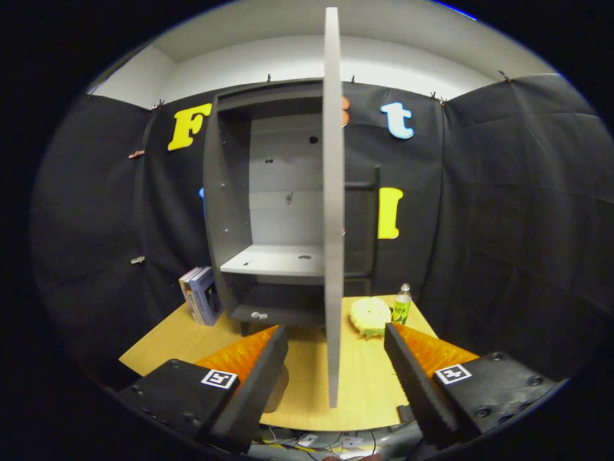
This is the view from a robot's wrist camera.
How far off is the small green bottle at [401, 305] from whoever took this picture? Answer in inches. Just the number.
26.7
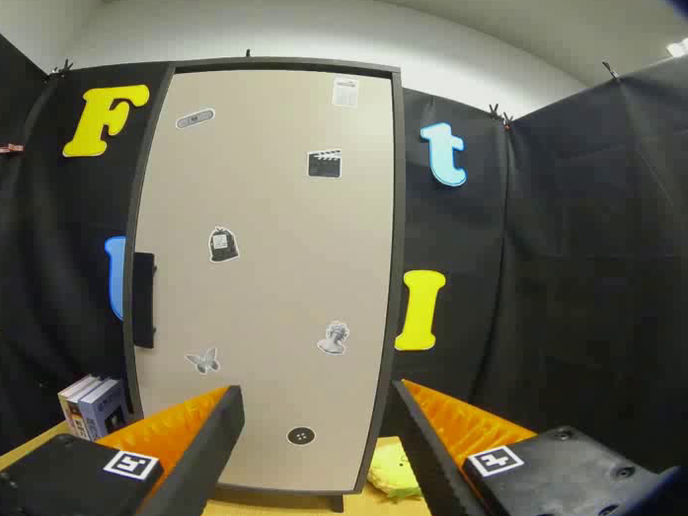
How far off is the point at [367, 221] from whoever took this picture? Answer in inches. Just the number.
17.1
